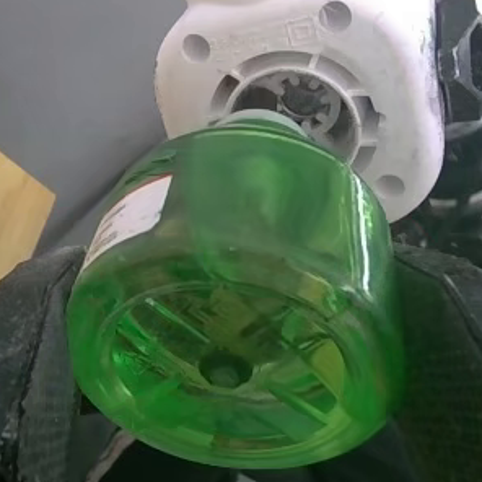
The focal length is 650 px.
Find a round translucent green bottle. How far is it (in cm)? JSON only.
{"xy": [233, 316], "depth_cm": 7.7}
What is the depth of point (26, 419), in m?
0.062
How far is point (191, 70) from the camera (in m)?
0.129
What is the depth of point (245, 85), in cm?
12.6
